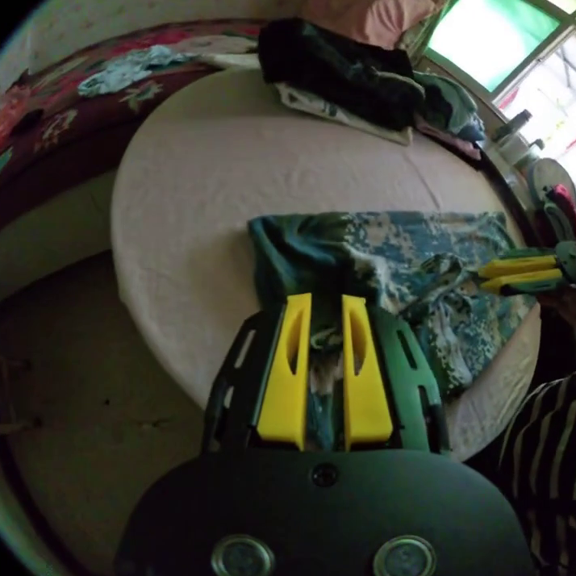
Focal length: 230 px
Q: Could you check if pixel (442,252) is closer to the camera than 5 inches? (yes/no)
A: no
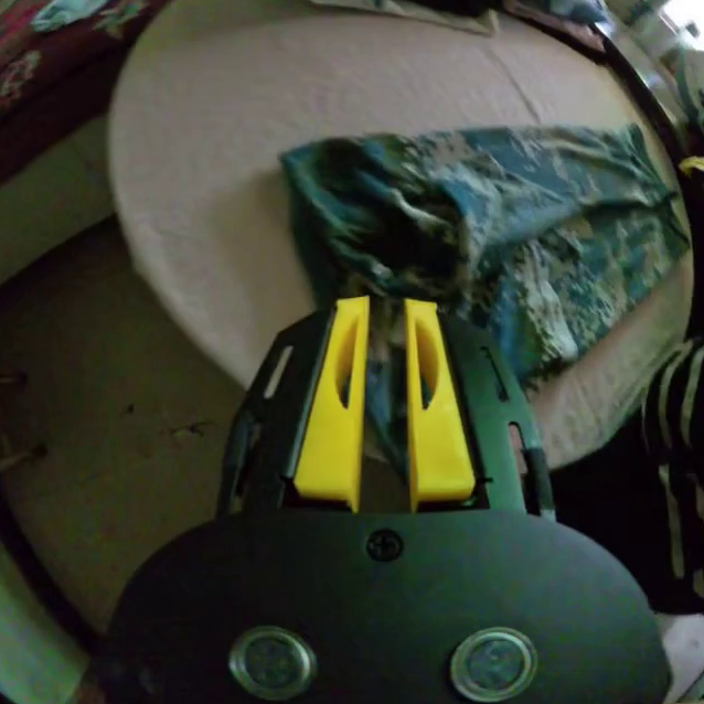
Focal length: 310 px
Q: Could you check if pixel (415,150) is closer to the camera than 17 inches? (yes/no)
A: yes
